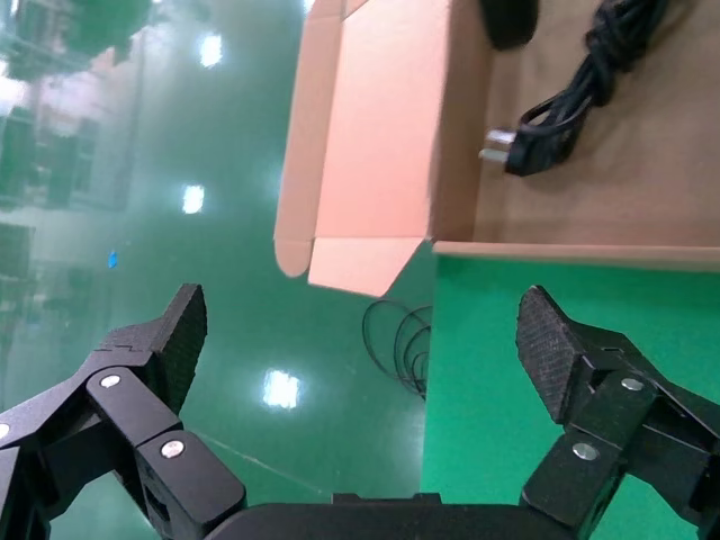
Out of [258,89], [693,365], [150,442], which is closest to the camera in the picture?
[150,442]

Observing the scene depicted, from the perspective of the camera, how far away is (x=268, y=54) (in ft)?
5.387

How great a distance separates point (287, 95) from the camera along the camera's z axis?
157.3 cm

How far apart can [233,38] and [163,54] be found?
0.496 meters

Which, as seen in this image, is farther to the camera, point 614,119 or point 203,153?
point 203,153

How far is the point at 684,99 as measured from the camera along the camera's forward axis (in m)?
0.302

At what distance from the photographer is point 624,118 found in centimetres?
32.1

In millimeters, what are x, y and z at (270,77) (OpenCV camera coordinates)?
(-300, -644, 1623)

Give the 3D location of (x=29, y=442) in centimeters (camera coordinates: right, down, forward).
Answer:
(-6.2, 3.2, 8.7)

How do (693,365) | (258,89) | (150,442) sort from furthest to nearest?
(258,89)
(693,365)
(150,442)

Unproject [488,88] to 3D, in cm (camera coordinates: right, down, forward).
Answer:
(9.8, -14.0, 38.4)

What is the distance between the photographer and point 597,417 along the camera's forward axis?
0.096 meters

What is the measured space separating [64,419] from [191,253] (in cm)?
182.4

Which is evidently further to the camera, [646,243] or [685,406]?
[646,243]

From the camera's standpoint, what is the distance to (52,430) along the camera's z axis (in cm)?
9.3

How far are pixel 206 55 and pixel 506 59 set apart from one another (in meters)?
1.778

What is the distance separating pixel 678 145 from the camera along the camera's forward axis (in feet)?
0.990

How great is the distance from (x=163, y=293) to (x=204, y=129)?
0.664 meters

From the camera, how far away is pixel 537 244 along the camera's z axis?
13.66 inches

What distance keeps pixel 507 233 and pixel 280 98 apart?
1.388 metres

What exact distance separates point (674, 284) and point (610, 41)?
0.511ft

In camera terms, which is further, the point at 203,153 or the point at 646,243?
the point at 203,153

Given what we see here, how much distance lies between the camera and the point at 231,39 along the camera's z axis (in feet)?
5.832
